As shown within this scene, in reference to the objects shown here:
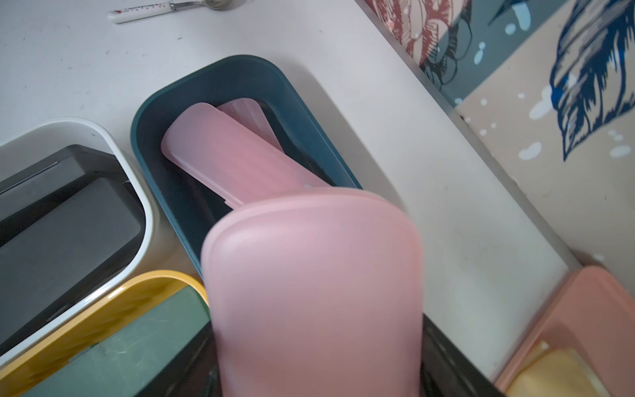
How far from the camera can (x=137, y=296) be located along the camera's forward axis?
0.20 m

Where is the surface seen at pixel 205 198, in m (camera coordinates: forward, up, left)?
(0.270, -0.001, 0.136)

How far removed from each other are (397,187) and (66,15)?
505 mm

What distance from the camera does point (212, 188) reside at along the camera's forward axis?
0.795 ft

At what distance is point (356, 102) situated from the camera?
1.065 ft

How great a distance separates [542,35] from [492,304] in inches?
12.14

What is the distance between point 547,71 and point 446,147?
0.13 meters

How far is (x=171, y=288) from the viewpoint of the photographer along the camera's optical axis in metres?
0.20

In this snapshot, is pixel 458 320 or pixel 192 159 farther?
pixel 458 320

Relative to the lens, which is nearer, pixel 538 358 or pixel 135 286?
pixel 135 286

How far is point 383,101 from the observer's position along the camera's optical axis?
330 mm

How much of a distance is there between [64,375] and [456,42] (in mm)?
558

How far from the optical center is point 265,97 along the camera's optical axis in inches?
11.14

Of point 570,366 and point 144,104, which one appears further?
point 570,366

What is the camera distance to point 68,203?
0.20 meters

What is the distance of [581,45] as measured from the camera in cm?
24.4

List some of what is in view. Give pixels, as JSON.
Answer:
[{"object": "pink pencil case", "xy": [316, 292]}]

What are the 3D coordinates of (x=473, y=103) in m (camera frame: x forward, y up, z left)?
(0.353, 0.138, -0.247)
